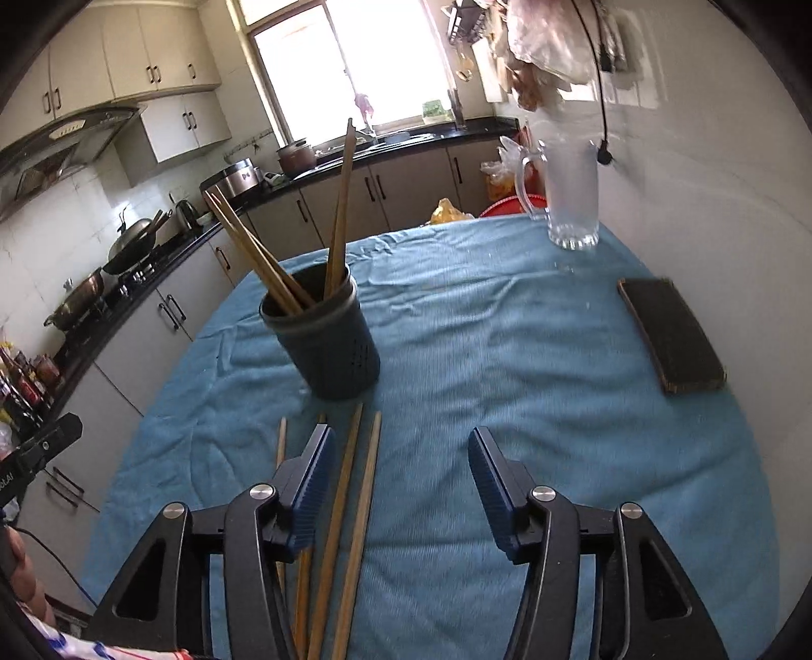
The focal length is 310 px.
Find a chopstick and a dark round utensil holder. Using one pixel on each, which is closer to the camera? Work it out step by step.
Chopstick: at (365, 502), depth ≈ 19.8 cm
Dark round utensil holder: at (328, 340), depth ≈ 23.5 cm
Comparison: 19.8 < 23.5
Closer to the camera: chopstick
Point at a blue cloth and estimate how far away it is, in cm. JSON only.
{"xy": [511, 333], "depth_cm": 28.7}
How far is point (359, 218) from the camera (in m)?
1.444
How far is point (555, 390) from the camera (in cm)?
22.7
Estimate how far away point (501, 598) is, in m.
0.130
